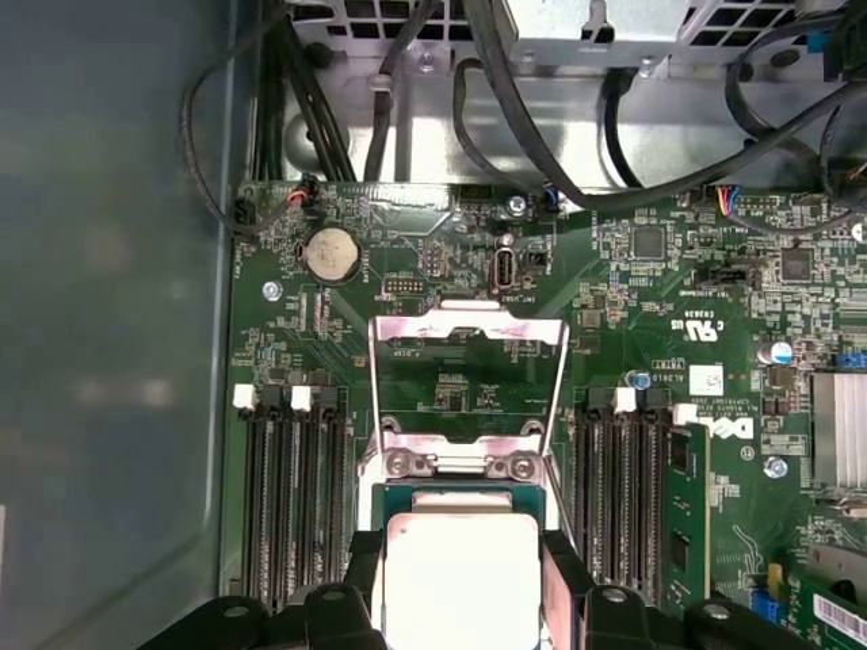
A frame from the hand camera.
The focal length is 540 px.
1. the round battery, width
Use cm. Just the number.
2.3
